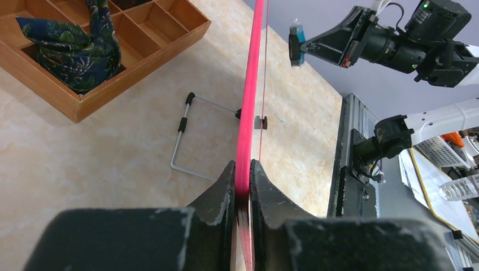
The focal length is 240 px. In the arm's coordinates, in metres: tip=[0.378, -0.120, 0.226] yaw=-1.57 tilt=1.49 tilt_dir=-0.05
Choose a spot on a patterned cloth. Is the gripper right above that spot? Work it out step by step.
Patterned cloth: pixel (78, 56)
Going straight down, the gripper lands at: (160, 236)
Gap right in the image ≈ -0.149 m
Gap up in the image ≈ 0.176 m
Image right, in the arm's axes = (cos(yaw), sin(yaw)) = (cos(-1.57), sin(-1.57)) = (0.001, -1.000)
Image up, in the arm's axes = (-sin(yaw), cos(yaw)) = (1.000, 0.001)
Move = gap right × image right + gap up × image up = -0.149 × (0.001, -1.000) + 0.176 × (1.000, 0.001) = (0.176, 0.149) m
New position = tip + move = (0.378, -0.120) + (0.176, 0.149) = (0.554, 0.029) m
Distance to move = √(0.176² + 0.149²) = 0.231 m
Lined up (within 0.02 m)? 0.231 ≥ 0.02, so no
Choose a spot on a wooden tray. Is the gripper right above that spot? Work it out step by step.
Wooden tray: pixel (162, 25)
Going straight down, the gripper lands at: (160, 236)
Gap right in the image ≈ -0.074 m
Gap up in the image ≈ 0.377 m
Image right, in the arm's axes = (cos(yaw), sin(yaw)) = (cos(-1.57), sin(-1.57)) = (0.001, -1.000)
Image up, in the arm's axes = (-sin(yaw), cos(yaw)) = (1.000, 0.001)
Move = gap right × image right + gap up × image up = -0.074 × (0.001, -1.000) + 0.377 × (1.000, 0.001) = (0.377, 0.074) m
New position = tip + move = (0.378, -0.120) + (0.377, 0.074) = (0.755, -0.046) m
Distance to move = √(0.377² + 0.074²) = 0.384 m
Lined up (within 0.02 m)? 0.384 ≥ 0.02, so no
